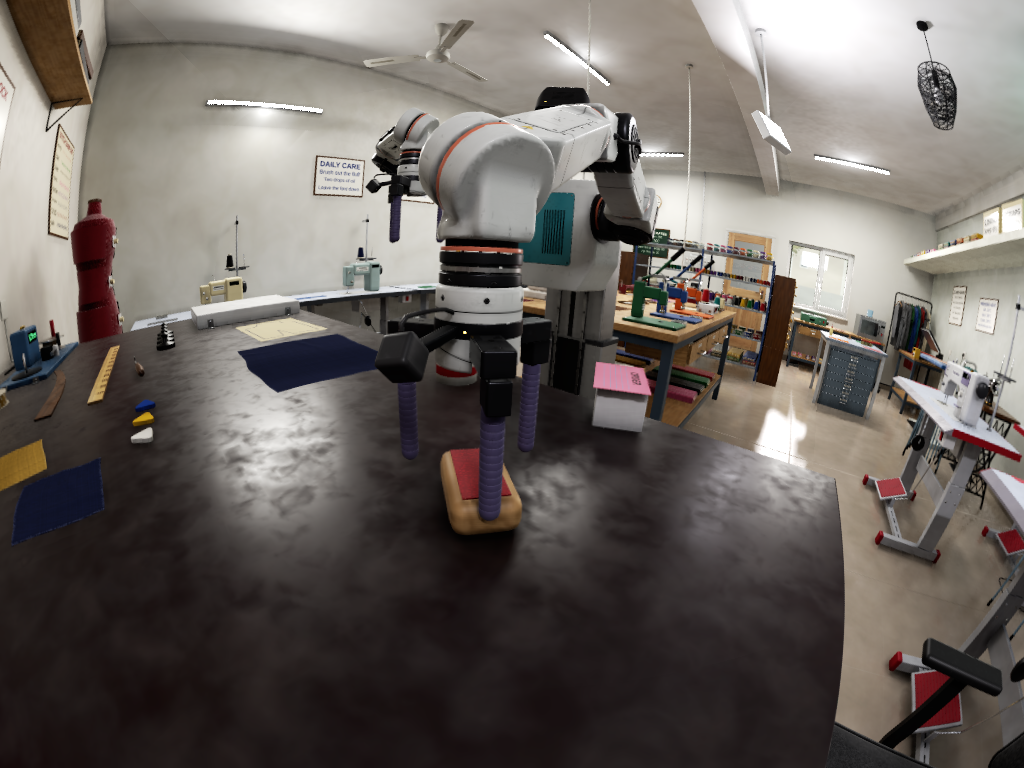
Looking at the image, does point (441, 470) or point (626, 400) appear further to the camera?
point (626, 400)

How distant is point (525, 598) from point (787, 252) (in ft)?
22.982

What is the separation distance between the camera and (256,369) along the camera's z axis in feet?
2.149

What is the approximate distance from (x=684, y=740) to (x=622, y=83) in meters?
4.379

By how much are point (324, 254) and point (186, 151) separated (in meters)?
1.631

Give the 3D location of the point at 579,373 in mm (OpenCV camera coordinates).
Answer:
(217, -34, 1233)

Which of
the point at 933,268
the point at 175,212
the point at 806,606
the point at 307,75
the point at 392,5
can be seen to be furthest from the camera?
the point at 933,268

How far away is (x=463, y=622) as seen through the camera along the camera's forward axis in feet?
0.712

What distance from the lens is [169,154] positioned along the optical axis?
175.1 centimetres

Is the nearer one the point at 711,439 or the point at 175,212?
the point at 711,439

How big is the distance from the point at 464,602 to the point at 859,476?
3.130 m

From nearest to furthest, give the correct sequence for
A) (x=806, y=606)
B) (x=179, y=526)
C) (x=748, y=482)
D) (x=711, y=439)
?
(x=806, y=606), (x=179, y=526), (x=748, y=482), (x=711, y=439)

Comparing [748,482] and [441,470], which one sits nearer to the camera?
[441,470]

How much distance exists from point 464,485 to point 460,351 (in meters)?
0.112

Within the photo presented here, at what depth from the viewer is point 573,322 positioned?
3.977ft

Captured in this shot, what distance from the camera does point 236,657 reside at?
0.153 m

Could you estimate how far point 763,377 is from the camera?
3.991 m

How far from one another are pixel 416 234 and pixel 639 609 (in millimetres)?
4192

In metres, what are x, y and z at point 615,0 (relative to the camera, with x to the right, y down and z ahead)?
(0.692, -2.566, 1.621)

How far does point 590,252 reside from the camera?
0.929 meters

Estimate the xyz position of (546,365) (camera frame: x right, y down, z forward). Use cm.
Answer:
(11.7, -6.3, 131.2)

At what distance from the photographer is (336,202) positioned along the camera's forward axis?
3063mm

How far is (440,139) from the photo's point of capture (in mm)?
232
